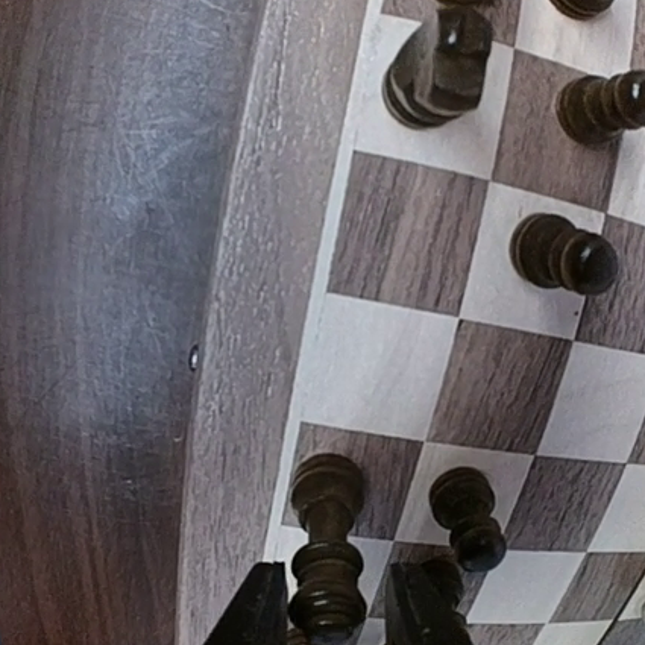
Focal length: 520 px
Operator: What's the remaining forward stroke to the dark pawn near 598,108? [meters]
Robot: 0.032 m
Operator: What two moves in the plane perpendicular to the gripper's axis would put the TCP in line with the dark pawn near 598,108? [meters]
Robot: 0.051 m right and 0.089 m up
